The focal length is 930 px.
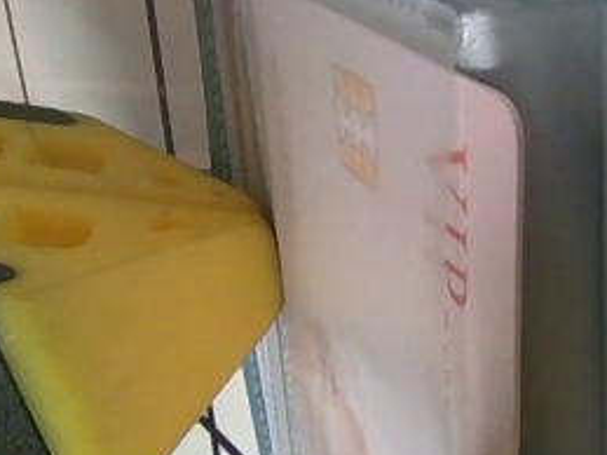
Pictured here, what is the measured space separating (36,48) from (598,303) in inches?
7.57

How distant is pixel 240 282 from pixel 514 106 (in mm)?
62

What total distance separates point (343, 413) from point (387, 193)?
40mm

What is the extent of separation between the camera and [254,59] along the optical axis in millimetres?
121

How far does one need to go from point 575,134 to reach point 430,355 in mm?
28

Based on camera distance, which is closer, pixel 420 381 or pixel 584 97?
pixel 584 97

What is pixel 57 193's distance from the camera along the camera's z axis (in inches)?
4.88

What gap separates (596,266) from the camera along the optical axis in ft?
0.26

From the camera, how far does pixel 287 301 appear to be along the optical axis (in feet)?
0.44

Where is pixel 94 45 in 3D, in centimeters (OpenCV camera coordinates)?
(-4.2, -3.8, 20.2)

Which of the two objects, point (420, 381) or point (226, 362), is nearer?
point (420, 381)

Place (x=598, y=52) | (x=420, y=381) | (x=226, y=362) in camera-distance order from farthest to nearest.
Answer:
(x=226, y=362) → (x=420, y=381) → (x=598, y=52)

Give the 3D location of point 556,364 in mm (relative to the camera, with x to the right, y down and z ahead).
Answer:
(23, 13, 83)

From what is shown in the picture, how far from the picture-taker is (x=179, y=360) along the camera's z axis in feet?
0.39

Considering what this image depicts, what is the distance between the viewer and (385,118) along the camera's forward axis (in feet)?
0.29

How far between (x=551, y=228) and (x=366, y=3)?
0.03m

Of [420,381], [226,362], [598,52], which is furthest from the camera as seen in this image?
[226,362]

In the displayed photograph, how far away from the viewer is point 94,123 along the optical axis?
147mm

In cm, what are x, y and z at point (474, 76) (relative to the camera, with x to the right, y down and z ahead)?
(1.4, -1.2, 7.4)

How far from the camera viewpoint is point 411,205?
88 millimetres

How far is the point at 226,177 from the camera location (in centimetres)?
14.9
